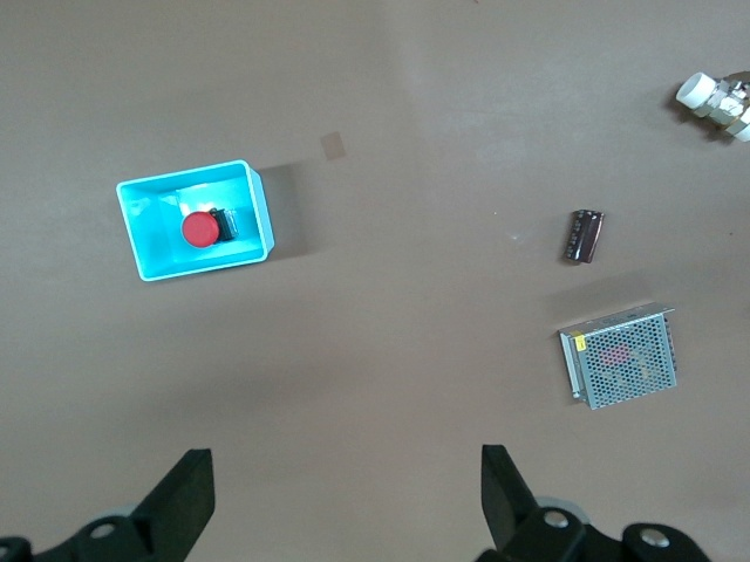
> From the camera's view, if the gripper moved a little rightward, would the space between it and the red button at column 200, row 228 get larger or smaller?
Larger.
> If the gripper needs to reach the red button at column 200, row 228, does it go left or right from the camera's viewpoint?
Left.
